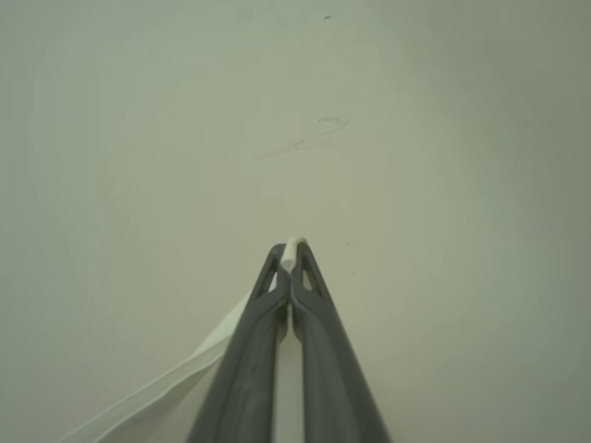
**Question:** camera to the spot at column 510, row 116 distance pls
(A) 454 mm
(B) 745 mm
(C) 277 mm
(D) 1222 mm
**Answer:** (C)

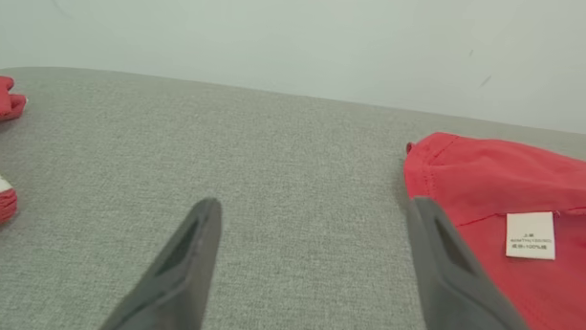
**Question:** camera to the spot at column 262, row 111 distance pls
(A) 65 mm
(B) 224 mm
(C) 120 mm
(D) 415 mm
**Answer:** (D)

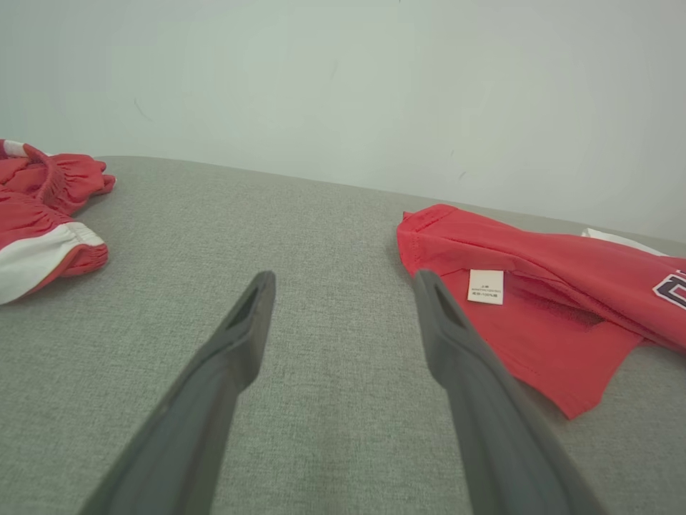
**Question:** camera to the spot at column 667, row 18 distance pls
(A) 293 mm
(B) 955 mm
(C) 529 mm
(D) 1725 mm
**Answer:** (C)

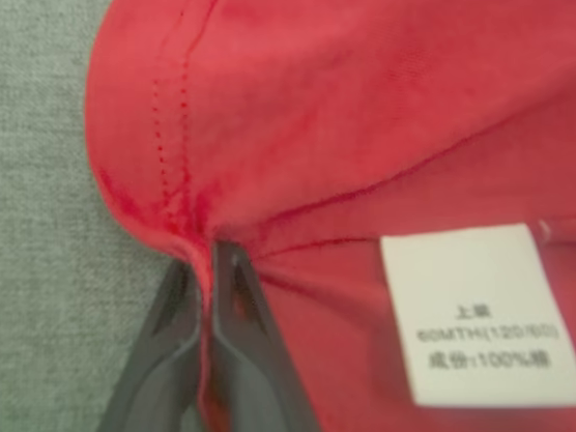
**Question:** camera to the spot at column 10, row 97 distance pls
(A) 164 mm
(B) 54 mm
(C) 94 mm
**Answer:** (C)

